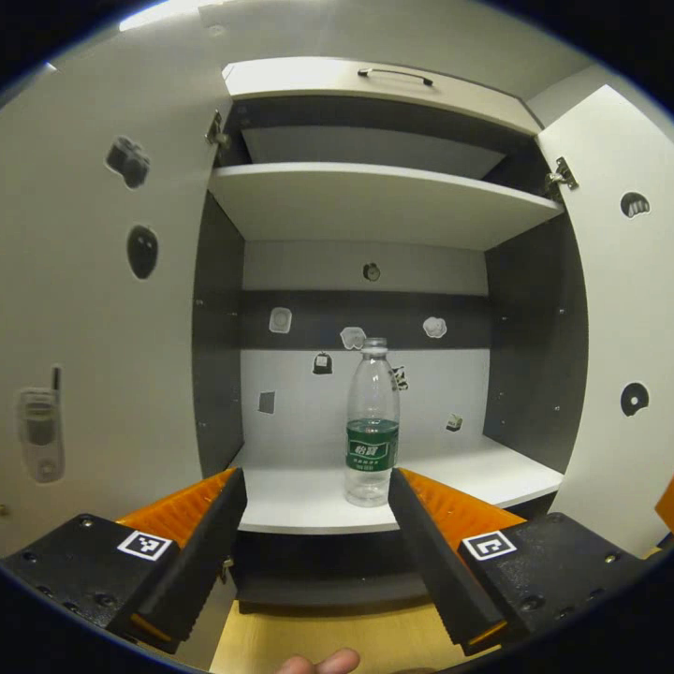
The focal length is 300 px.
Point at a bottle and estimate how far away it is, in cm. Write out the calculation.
Location: (372, 413)
Opposite edges: (347, 421), (398, 423)
Apparent size = sqrt((398 - 347)^2 + (423 - 421)^2) = 51 px
Physical size ≈ 5.6 cm
Depth = focal length * physical size / apparent size = 300 * 5.6 / 51 = 32.9 cm
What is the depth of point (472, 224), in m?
0.409
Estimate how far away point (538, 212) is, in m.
0.313
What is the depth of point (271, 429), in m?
0.525
